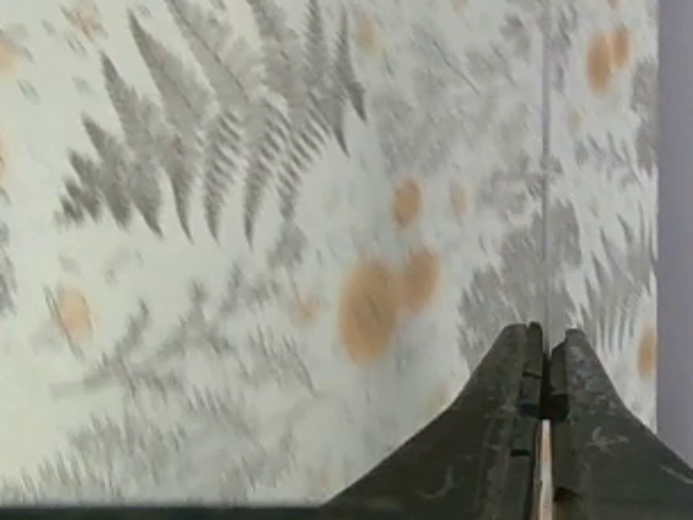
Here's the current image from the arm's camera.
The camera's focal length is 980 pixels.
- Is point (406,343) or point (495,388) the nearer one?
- point (495,388)
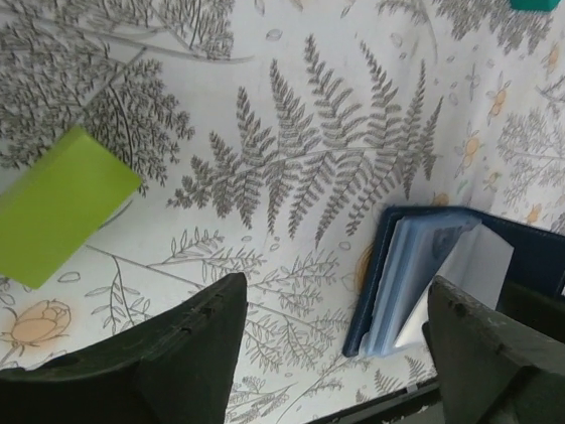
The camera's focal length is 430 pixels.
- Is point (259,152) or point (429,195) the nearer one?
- point (259,152)
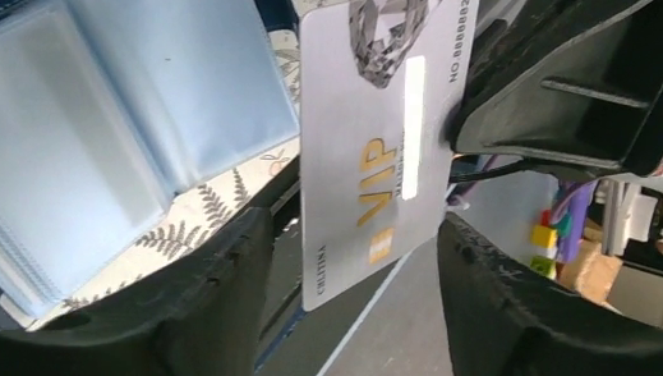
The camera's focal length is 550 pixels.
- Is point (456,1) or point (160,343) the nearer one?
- point (160,343)
